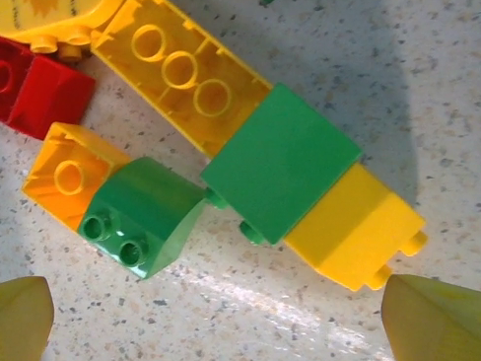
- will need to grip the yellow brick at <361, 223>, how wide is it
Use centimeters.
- roughly 3.1 cm
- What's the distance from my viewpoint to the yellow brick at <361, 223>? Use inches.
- roughly 4.2 in
